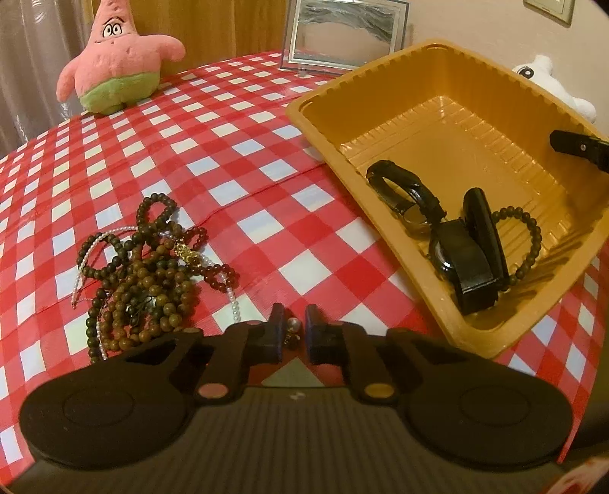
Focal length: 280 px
Operator: For this image, determine the depth of pixel 501,342. Report lengths in centimetres.
Robot: approx. 10.1 cm
Operator: does the camera sit more than 29 cm from pixel 213,227
Return a boolean.
Robot: false
Operator: depth from camera for pixel 312,59
Report lengths in centimetres.
Robot: approx. 43.3 cm
Operator: So how far is pixel 527,208 from pixel 295,356? Report lengths in centimetres.
Robot: approx. 22.2 cm
